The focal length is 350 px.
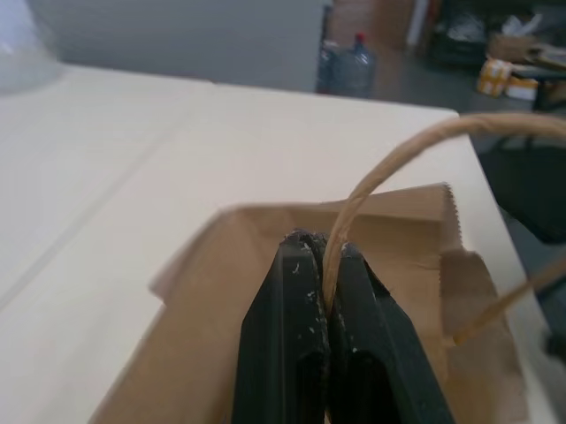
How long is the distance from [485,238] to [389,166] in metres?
0.309

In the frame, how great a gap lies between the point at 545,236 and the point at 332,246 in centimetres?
99.0

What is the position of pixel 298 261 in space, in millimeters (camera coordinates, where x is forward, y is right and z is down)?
(73, 3, 10)

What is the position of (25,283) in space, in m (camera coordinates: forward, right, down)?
(0.266, -0.201, 0.054)

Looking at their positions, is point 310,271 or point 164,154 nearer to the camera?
point 310,271

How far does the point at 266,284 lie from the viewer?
0.233ft

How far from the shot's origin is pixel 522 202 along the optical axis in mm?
884

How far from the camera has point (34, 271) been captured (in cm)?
27.4

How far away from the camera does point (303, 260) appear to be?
0.243ft

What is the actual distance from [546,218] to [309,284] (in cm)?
102.0

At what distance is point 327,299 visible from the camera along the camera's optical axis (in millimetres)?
66

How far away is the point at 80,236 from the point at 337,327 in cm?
31.2

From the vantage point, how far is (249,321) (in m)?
0.065

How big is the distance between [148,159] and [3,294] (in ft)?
0.668

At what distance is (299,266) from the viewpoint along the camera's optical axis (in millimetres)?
72

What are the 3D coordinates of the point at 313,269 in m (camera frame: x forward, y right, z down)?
(0.071, 0.006, 0.012)

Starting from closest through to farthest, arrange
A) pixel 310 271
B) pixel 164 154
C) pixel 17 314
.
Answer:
pixel 310 271
pixel 17 314
pixel 164 154

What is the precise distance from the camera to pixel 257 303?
6.8 centimetres

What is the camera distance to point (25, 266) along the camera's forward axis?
0.279m

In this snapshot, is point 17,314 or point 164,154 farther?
point 164,154

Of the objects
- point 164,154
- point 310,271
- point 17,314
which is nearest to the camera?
point 310,271

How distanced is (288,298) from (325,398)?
0.71 inches
